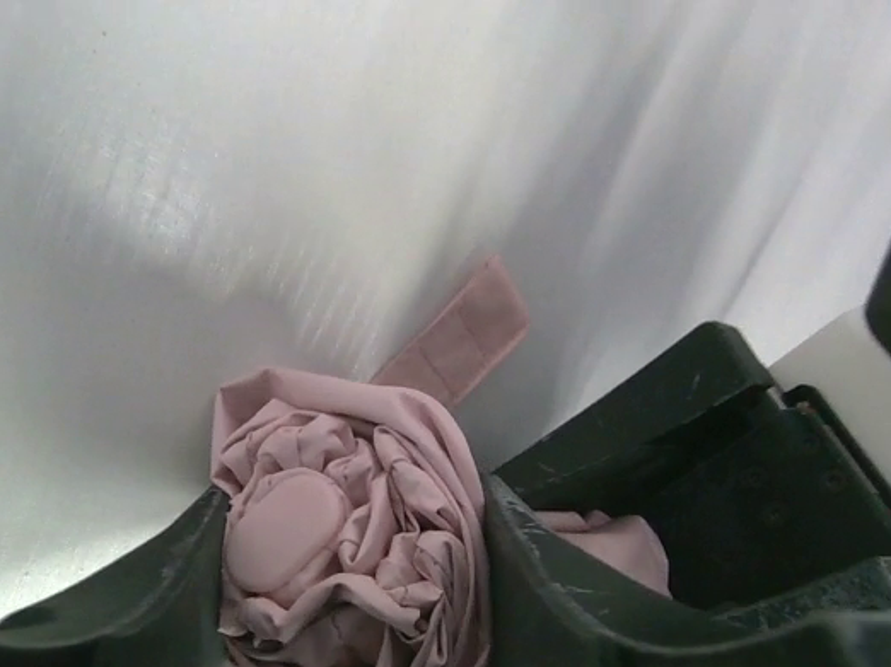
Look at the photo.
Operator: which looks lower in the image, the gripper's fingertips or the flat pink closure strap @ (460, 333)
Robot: the gripper's fingertips
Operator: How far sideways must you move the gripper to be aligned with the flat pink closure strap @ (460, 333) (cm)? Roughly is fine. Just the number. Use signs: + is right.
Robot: 3
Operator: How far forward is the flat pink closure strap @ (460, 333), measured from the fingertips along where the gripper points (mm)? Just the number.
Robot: 47
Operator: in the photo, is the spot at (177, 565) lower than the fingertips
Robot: yes
